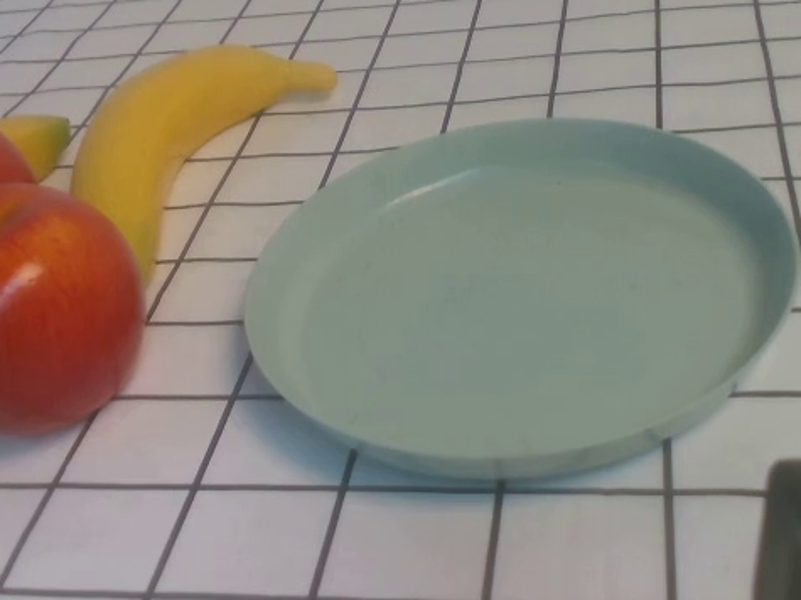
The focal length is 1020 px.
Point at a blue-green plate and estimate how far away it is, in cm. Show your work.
Pixel: (523, 283)
Endpoints: (246, 320), (796, 281)
Apparent size = sqrt((796 - 246)^2 + (320 - 281)^2) = 551 px
True size ≈ 18.6 cm
Distance = focal length * true size / apparent size = 1020 * 18.6 / 551 = 34.4 cm
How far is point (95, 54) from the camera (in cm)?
60.6
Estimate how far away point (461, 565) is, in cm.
28.5
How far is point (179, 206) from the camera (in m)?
0.45
